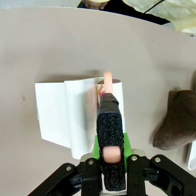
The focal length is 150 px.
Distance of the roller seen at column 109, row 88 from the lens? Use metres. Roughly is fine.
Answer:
0.18m
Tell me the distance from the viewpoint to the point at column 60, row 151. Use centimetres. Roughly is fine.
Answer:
27cm
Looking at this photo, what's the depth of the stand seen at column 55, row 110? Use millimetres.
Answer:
219mm
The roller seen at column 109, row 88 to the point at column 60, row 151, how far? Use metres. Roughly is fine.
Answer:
0.17m
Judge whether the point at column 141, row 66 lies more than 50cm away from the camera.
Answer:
no
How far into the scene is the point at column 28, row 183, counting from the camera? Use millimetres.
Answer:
254mm
